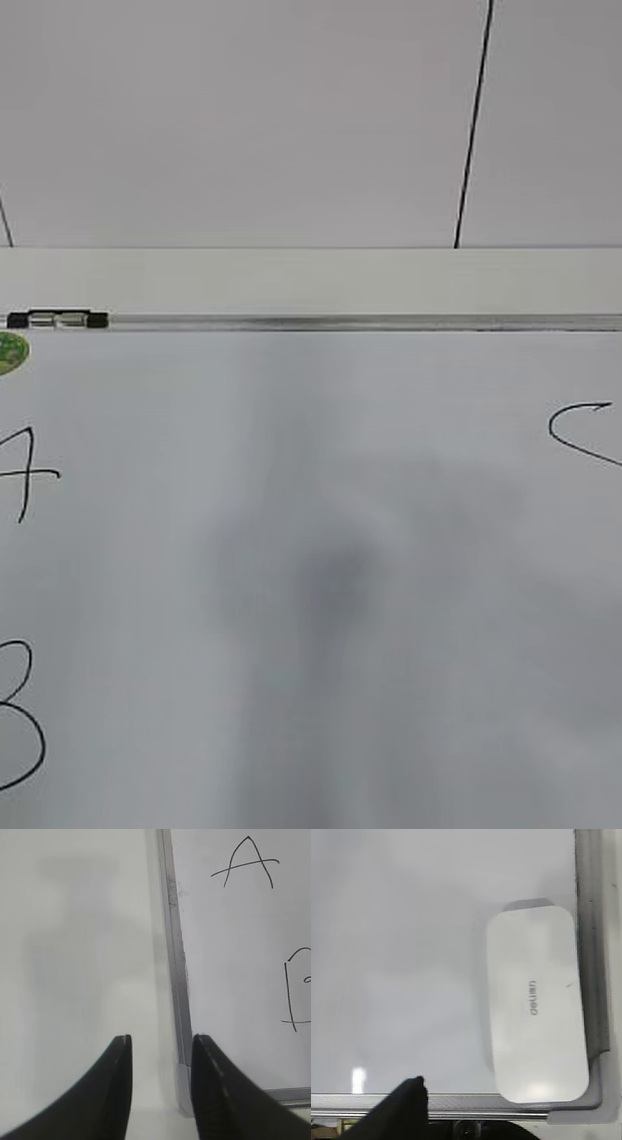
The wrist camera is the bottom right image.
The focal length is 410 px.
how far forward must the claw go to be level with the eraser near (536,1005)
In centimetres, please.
16 centimetres
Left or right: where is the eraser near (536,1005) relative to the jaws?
Right
